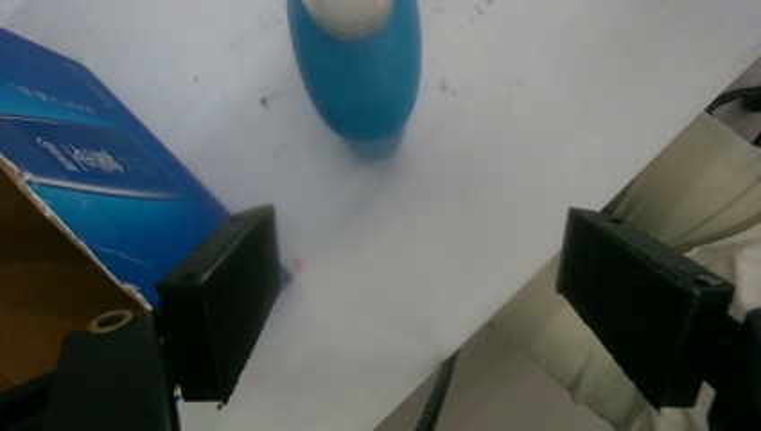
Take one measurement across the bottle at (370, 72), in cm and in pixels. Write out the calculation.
Actual span ≈ 4.8 cm
Opposite edges: (300, 72), (419, 72)
Span in the image = 419 - 300 = 119 px
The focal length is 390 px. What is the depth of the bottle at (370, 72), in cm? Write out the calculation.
Distance from the camera = focal length × actual span / span in the image = 390 × 4.8 / 119 = 15.7 cm
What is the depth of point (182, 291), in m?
0.068
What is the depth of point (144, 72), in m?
0.313
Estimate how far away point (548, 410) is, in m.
1.074
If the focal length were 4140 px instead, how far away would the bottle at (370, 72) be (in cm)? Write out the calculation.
Distance from the camera = focal length × actual span / span in the image = 4140 × 4.8 / 119 = 167.0 cm
